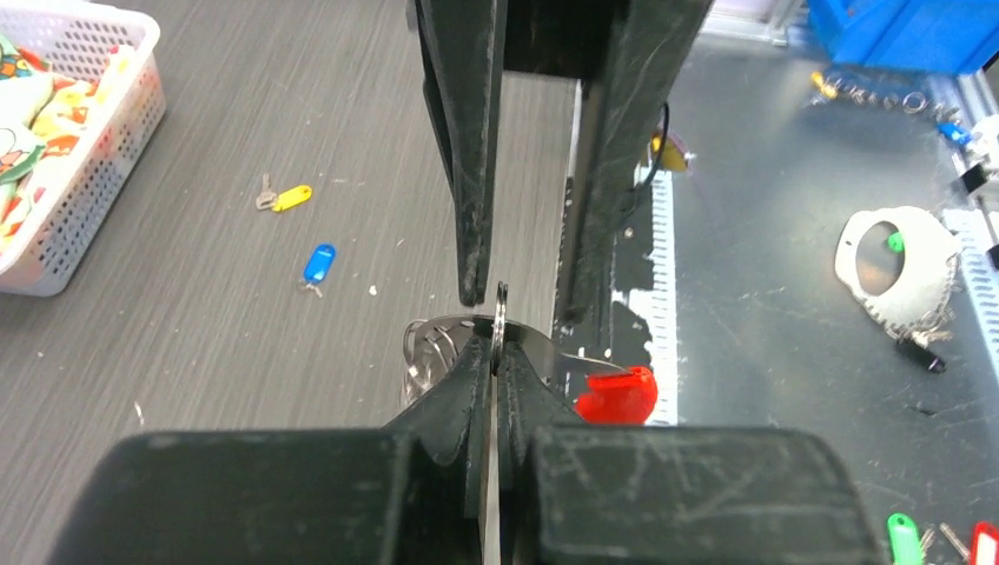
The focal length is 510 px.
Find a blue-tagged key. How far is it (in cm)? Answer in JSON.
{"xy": [321, 261], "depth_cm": 54.5}
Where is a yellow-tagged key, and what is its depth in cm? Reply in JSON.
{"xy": [296, 194], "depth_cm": 58.4}
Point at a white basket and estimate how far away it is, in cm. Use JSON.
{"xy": [67, 30], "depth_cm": 57.6}
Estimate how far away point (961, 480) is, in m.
0.474
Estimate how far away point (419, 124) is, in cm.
64.6
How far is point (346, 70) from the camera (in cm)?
68.4
